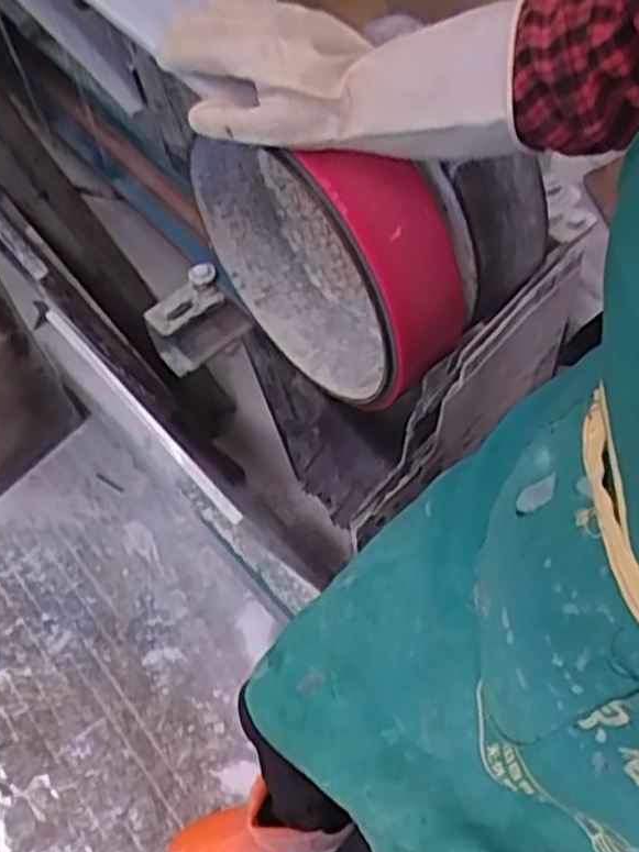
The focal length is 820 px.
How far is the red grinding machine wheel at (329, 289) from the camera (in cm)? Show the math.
Edges: (224, 272), (461, 272)
Actual span ≈ 20.9 cm
Span in the image = 461 − 224 = 237 px
Distance from the camera = focal length × actual span ÷ span in the image = 820 × 20.9 ÷ 237 = 72.3 cm
